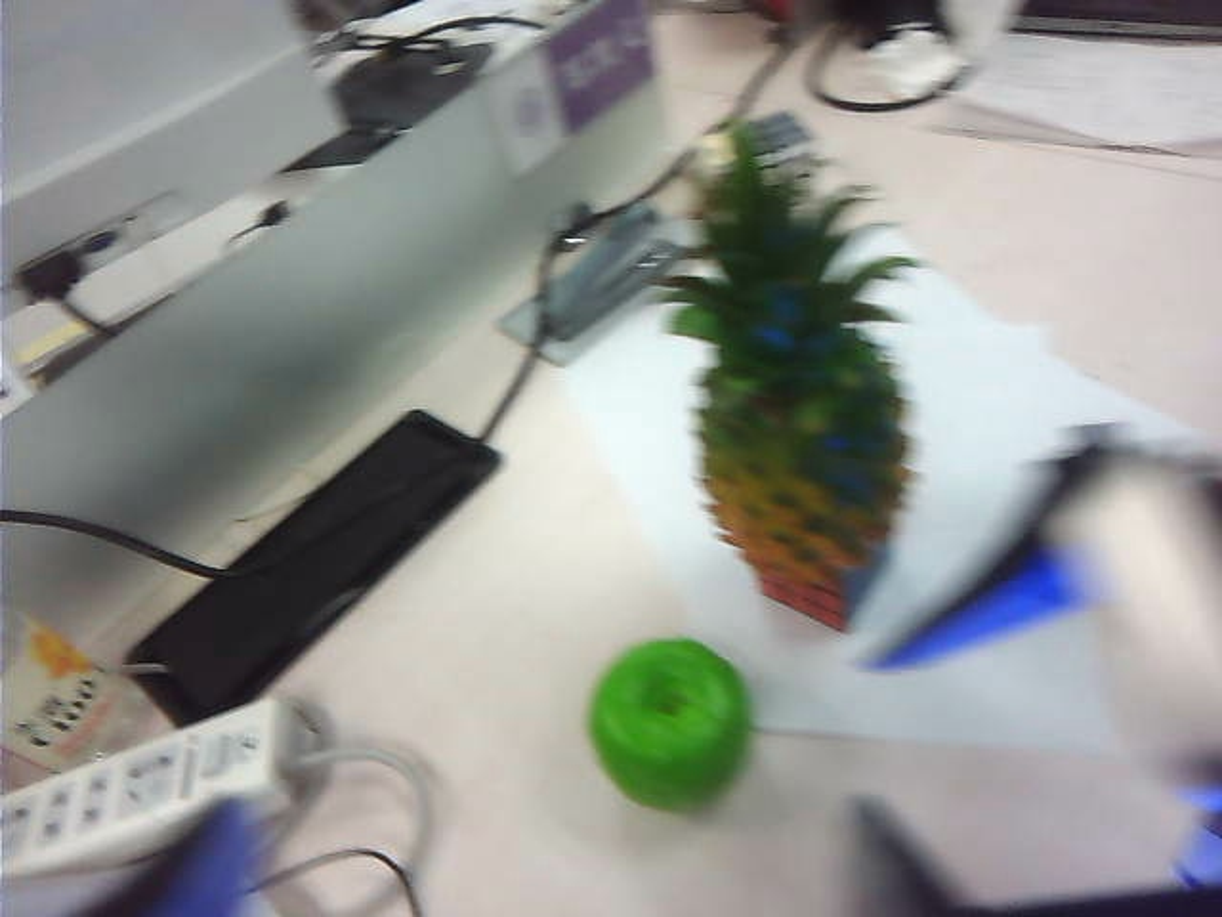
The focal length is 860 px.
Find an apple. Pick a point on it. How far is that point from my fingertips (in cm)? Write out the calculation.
Where the fingertips would meet: pixel (542, 808), depth ≈ 9.5 cm
Apple: pixel (669, 723), depth ≈ 39.7 cm
Forward = object depth − fingertip depth = 39.7 − 9.5 = 30.2 cm
Right of the fingertips ≈ 2.8 cm
Down from the fingertips ≈ 8.2 cm
Total distance = √(forward² + right² + down²) = √(30.2² + 2.8² + 8.2²) = 31.4 cm
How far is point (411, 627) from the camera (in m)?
0.55
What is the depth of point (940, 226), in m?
0.68
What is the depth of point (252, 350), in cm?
61.5
